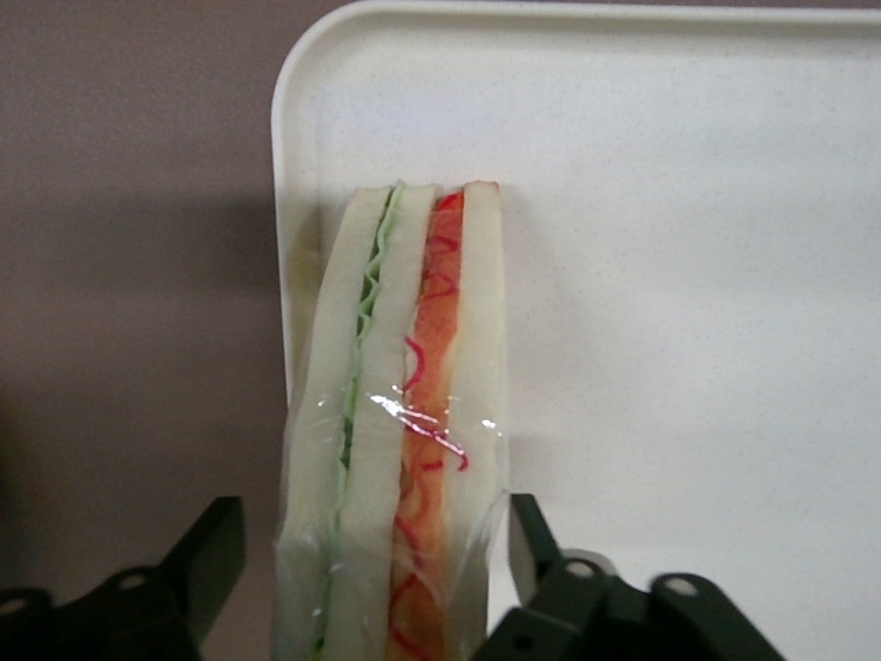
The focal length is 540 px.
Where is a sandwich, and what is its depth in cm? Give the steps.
Pixel: (398, 441)
Opposite edges: (290, 418), (505, 427)
Size in pixels = √((505 - 290)² + (427 - 418)²) = 215 px
Physical size ≈ 5.6 cm
Depth = focal length · physical size / size in pixels = 540 · 5.6 / 215 = 14.1 cm
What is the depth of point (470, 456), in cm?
13.4
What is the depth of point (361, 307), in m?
0.149
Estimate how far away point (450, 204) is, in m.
0.170
